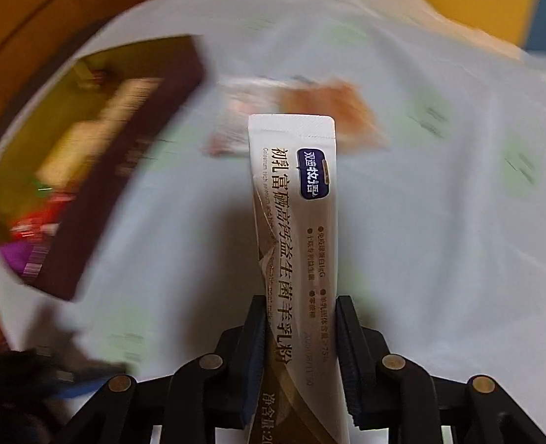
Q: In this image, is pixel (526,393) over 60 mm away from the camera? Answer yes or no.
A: yes
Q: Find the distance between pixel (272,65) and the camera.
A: roughly 270 mm
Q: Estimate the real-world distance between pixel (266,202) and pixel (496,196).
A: roughly 178 mm
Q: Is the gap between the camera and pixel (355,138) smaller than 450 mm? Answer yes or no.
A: yes
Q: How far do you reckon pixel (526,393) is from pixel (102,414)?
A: roughly 219 mm
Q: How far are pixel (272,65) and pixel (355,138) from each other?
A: roughly 132 mm
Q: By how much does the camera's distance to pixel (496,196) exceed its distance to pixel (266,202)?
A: roughly 65 mm
